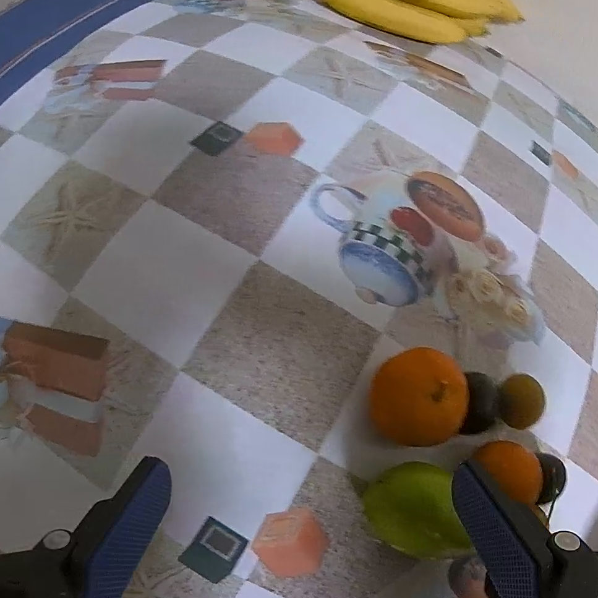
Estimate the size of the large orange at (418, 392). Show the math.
Physical size ≈ 3.8 cm
Endpoints: (418, 347), (418, 446)
Size in the image = 446 - 347 = 99 px
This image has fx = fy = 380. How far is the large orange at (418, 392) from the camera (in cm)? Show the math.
Distance from the camera = focal length × physical size / size in the image = 380 × 3.8 / 99 = 14.6 cm
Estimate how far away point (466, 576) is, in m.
0.149
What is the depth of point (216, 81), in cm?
19.0
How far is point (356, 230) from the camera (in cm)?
17.9
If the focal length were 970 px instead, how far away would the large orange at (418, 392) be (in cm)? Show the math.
Distance from the camera = focal length × physical size / size in the image = 970 × 3.8 / 99 = 37.2 cm
